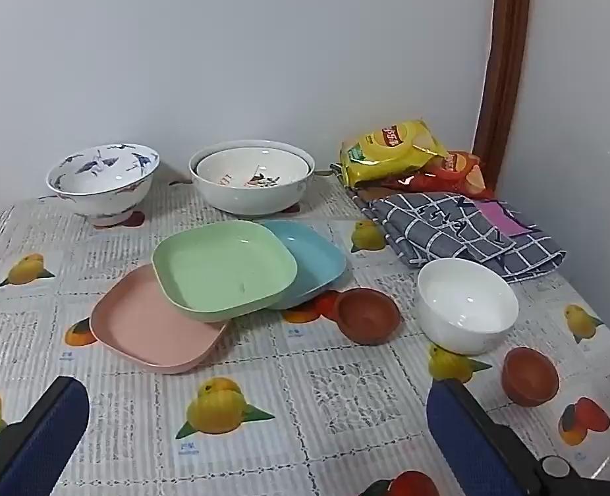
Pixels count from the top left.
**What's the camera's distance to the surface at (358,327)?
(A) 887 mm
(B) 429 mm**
(B)

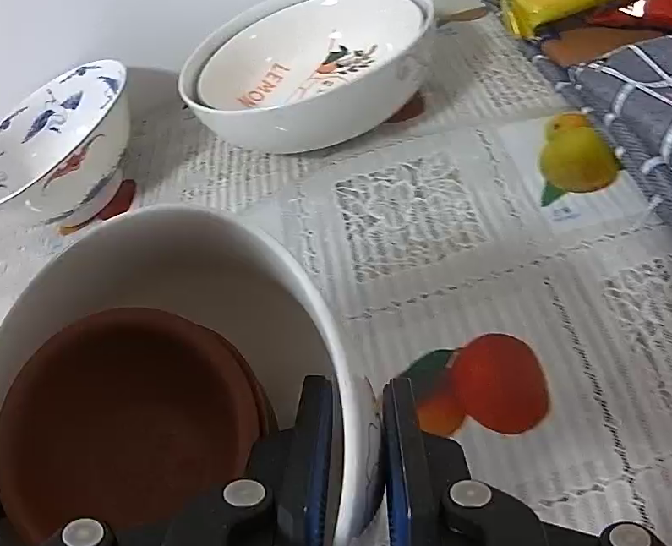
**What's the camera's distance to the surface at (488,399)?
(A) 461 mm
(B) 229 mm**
(B)

